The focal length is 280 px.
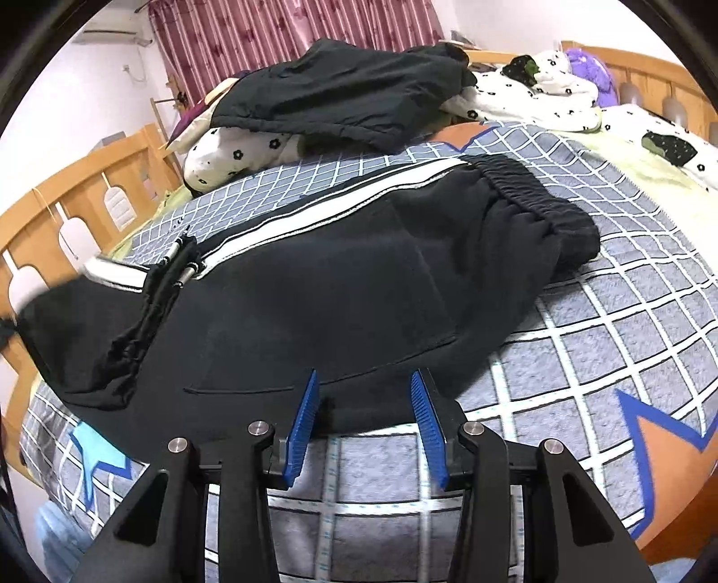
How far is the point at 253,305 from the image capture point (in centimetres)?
18.8

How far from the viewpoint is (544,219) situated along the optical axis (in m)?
0.14

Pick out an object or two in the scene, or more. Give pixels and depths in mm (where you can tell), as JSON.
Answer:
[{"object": "white flowered duvet", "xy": [560, 98]}, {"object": "wooden bed rail", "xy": [67, 210]}, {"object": "grey checked bedspread", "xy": [628, 314]}, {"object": "white flowered pillow", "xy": [234, 157], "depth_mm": 543}, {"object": "pink curtain", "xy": [287, 32]}]

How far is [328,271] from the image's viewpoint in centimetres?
18.7

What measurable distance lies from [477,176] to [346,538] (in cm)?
23.9

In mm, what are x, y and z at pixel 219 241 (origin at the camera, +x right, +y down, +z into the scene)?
(-171, -75, 288)

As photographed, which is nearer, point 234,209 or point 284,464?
point 284,464

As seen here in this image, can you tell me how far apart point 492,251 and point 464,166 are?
0.317 feet

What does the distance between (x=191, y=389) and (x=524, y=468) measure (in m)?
0.18

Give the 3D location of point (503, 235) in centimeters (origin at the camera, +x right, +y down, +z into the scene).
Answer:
(8.5, -4.3, 15.0)

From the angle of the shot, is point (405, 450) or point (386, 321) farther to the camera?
point (386, 321)

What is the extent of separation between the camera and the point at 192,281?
24.7 centimetres

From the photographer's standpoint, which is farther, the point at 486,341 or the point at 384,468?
the point at 486,341

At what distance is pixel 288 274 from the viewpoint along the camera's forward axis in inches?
7.69

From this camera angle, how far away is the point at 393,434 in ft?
0.38

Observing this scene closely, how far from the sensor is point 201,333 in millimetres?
183

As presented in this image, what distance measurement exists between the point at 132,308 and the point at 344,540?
0.29 m

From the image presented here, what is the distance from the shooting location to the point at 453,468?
0.06 metres
